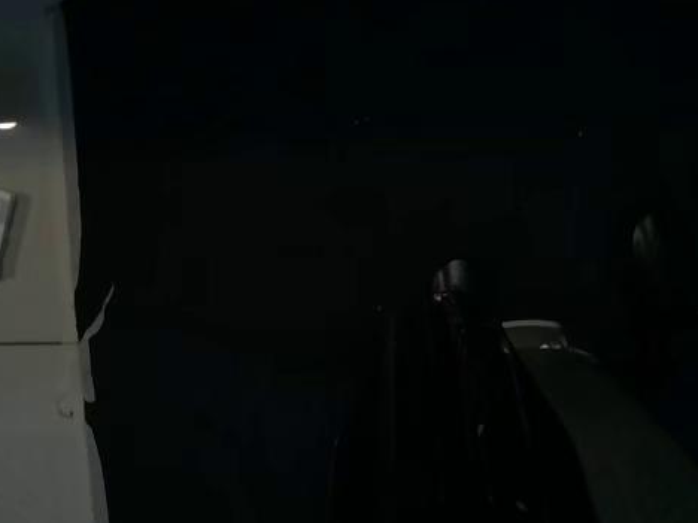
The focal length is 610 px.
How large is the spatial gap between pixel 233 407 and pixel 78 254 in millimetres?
235

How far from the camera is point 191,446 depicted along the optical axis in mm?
683

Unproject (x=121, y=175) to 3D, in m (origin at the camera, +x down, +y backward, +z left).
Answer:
(-0.092, -0.653, 0.241)

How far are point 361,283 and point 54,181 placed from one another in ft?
1.135

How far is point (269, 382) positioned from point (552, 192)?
0.363 metres

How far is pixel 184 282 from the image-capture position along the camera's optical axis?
66.2 cm

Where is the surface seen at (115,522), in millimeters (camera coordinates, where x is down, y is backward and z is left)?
(290, -701, 259)

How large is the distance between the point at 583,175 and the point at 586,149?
0.026 m

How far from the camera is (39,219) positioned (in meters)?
0.666

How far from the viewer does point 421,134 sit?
625 millimetres

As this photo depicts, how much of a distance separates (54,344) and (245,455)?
9.45 inches

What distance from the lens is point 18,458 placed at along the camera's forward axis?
27.58 inches

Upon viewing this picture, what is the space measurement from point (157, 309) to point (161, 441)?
0.483ft

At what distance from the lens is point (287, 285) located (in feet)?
2.147

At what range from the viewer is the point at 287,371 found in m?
0.666

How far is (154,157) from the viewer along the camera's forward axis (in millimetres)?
648

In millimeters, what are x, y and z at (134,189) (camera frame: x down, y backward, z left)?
(-77, -654, 226)

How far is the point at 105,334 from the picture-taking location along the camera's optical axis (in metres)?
0.675
